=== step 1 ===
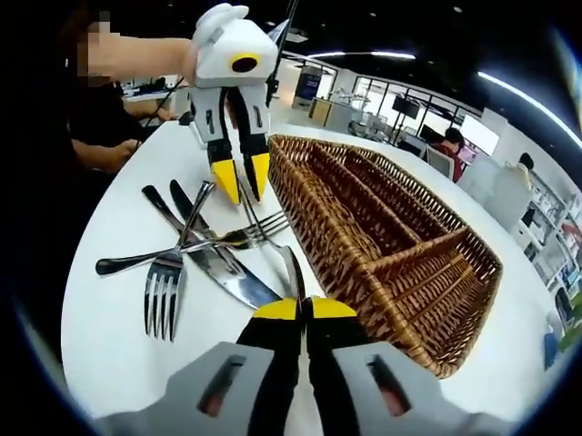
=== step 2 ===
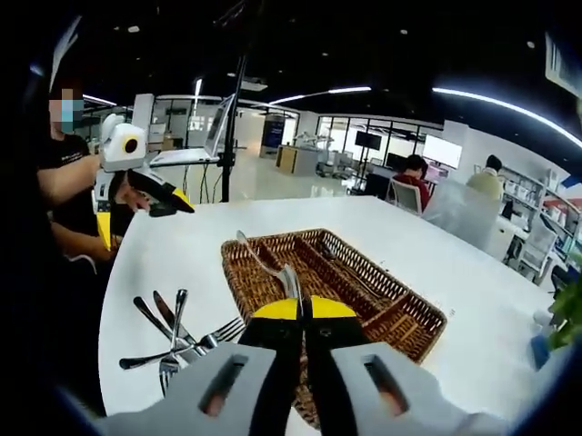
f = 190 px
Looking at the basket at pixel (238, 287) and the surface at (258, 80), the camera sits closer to the basket at pixel (238, 287).
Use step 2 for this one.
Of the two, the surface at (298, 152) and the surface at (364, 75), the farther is the surface at (298, 152).
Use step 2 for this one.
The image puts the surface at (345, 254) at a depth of 41cm.
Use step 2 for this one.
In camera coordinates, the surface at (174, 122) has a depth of 440cm.
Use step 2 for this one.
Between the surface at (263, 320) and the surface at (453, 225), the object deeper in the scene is the surface at (453, 225).
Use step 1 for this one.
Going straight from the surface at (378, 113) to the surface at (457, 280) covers 601cm.
